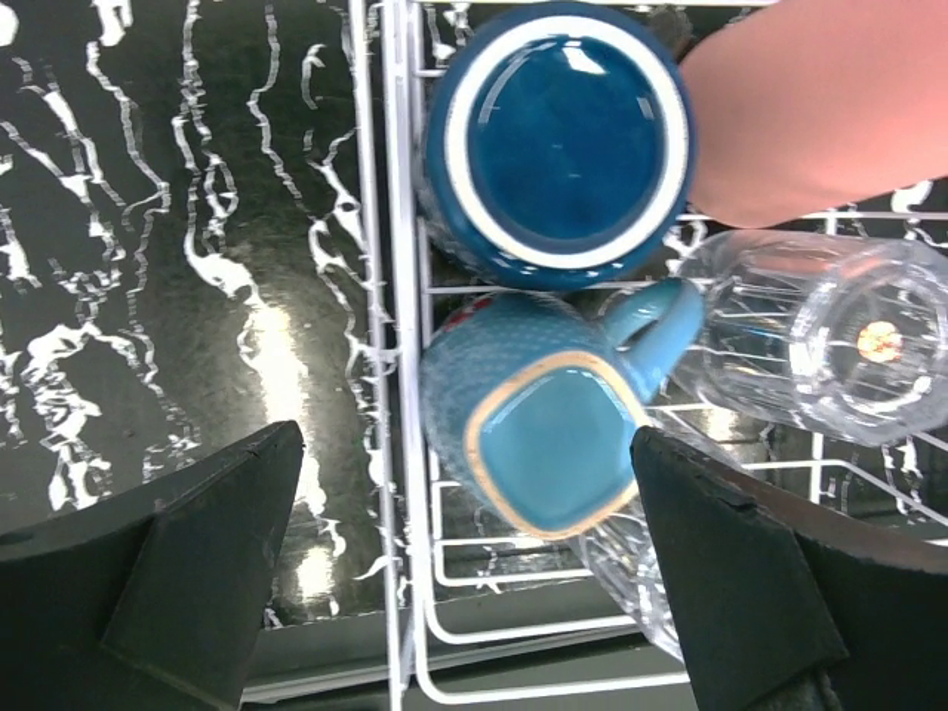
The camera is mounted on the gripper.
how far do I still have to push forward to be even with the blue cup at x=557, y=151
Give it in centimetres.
7.4
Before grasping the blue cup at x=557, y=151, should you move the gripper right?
yes
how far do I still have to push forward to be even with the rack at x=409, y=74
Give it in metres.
0.179
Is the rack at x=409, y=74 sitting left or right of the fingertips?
left
